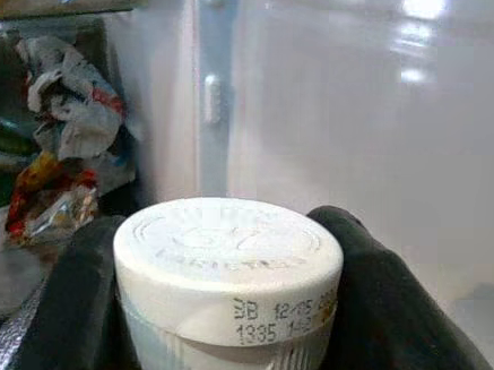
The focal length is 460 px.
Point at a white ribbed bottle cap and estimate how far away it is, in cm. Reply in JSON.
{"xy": [228, 292], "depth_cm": 5.8}
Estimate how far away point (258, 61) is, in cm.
28.1
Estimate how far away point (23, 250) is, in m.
0.560
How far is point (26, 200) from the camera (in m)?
0.541
